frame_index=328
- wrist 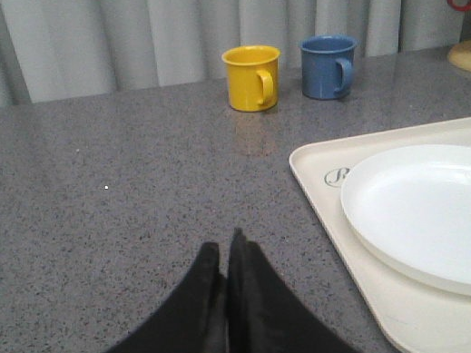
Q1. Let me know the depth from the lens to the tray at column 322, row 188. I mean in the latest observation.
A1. Somewhere near 0.426 m.

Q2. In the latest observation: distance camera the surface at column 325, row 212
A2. Roughly 0.392 m from the viewpoint.

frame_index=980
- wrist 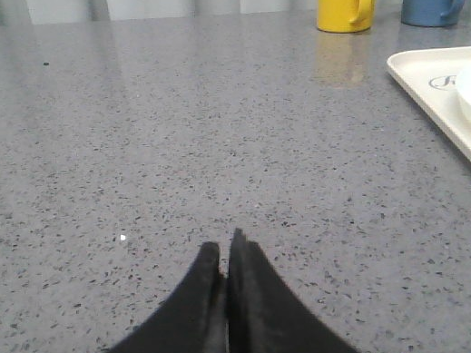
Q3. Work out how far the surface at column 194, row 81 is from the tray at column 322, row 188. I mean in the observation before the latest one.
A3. roughly 0.363 m

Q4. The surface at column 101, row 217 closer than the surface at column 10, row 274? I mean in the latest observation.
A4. no

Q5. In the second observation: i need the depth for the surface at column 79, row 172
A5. About 0.279 m.

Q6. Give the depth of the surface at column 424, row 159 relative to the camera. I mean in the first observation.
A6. It's 0.434 m away.

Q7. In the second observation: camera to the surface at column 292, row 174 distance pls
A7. Its depth is about 0.263 m.

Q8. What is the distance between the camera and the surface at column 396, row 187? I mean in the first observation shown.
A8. Approximately 0.415 m.

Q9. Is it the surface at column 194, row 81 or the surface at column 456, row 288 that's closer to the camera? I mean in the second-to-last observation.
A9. Looks like the surface at column 456, row 288.

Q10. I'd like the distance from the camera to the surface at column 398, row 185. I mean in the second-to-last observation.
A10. Roughly 0.418 m from the viewpoint.

